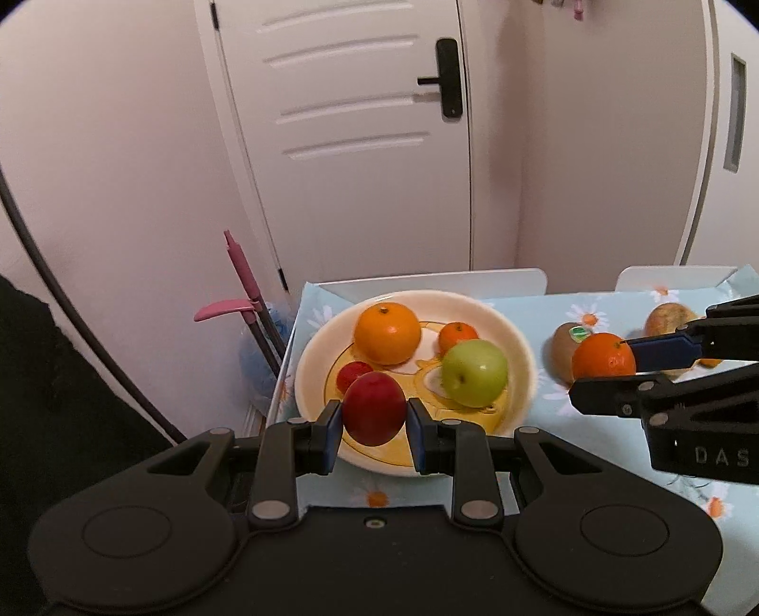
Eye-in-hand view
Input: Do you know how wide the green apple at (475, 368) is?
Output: Probably around 5.1 centimeters.
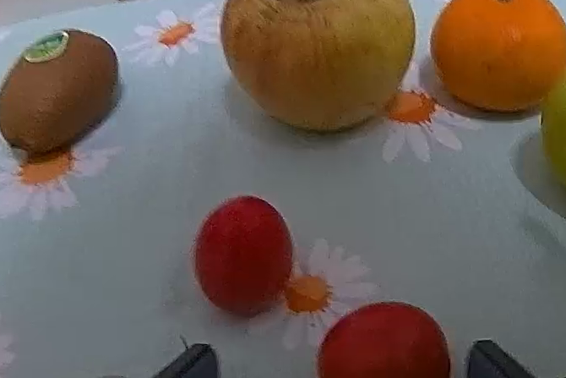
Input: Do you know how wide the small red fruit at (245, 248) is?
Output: Probably around 2.8 centimeters.
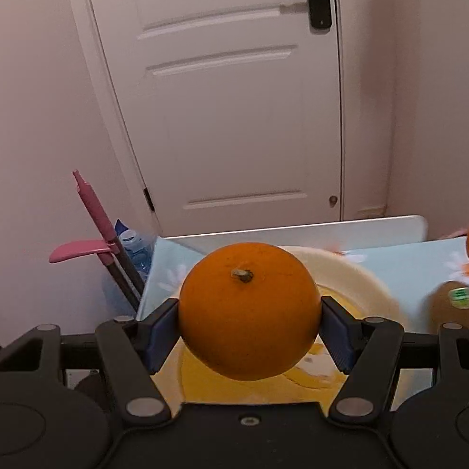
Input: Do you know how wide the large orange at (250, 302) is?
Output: Probably around 5.5 centimeters.
